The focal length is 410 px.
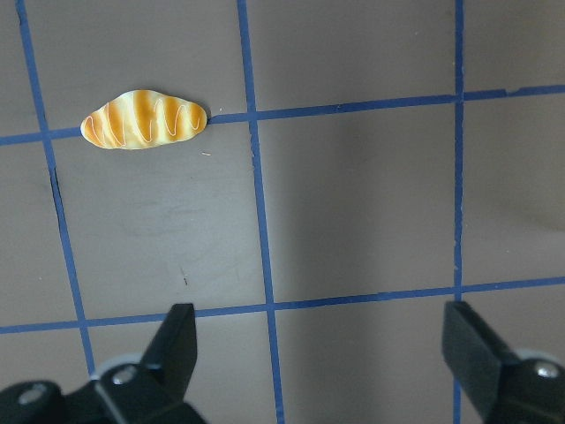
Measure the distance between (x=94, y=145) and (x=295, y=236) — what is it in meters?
0.254

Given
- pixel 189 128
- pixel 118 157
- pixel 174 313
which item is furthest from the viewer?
pixel 118 157

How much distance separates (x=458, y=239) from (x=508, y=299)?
107 millimetres

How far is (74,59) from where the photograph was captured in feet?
1.478

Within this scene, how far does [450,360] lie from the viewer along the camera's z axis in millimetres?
138

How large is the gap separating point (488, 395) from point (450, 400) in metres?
0.514

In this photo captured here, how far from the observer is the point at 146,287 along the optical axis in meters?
0.509

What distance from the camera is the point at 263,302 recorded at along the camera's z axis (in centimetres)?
51.6

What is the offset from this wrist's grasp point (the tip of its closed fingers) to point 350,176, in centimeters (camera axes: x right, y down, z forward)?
(5.9, -7.9, 32.5)

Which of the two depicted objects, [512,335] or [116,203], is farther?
[512,335]

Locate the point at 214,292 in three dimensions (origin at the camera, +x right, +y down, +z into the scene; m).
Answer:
(-0.094, 0.102, 0.512)

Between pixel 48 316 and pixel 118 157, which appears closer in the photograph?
pixel 118 157

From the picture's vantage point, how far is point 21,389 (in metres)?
0.091

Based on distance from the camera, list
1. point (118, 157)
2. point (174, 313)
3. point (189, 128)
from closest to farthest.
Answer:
point (174, 313) → point (189, 128) → point (118, 157)

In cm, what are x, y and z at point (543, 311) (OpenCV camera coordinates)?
(32.4, 12.9, 52.6)

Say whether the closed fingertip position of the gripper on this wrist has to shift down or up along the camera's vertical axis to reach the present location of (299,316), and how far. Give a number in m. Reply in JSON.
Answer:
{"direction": "down", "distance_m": 0.095}

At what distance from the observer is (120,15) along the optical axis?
442mm

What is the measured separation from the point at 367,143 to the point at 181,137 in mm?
209

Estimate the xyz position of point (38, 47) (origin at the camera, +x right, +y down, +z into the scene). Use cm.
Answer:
(-27.3, -17.7, 44.7)

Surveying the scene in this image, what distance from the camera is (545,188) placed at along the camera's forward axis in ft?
1.610

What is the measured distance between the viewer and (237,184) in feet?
1.585

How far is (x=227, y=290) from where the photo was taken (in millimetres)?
512

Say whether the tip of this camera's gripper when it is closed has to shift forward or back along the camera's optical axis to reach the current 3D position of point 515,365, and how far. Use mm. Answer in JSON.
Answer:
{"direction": "back", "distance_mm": 53}

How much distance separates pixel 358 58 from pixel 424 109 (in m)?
0.094

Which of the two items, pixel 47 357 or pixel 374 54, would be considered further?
pixel 47 357

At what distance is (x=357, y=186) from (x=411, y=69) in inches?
5.63

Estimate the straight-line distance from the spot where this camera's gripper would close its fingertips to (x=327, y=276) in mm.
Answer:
356
